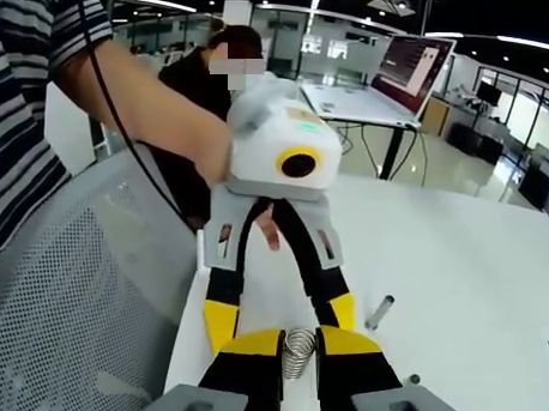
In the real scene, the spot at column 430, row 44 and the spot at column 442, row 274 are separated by 22 inches, point to point.
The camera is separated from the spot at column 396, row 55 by 25 inches.
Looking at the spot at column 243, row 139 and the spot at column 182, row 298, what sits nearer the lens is the spot at column 243, row 139.
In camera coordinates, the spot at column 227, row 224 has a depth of 7 inches.
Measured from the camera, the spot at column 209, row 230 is 7 inches away.
